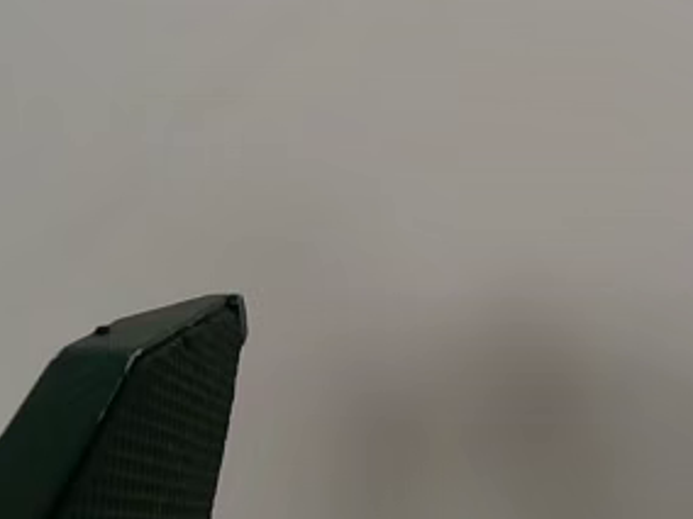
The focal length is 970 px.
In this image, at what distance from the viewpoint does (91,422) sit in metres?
0.070

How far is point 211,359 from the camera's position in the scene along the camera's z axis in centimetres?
9.6

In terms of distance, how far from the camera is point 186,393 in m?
0.088

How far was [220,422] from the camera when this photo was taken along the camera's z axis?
99mm

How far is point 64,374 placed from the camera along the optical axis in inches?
3.04

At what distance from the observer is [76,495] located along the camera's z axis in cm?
6.6

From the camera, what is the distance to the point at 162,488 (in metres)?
0.080
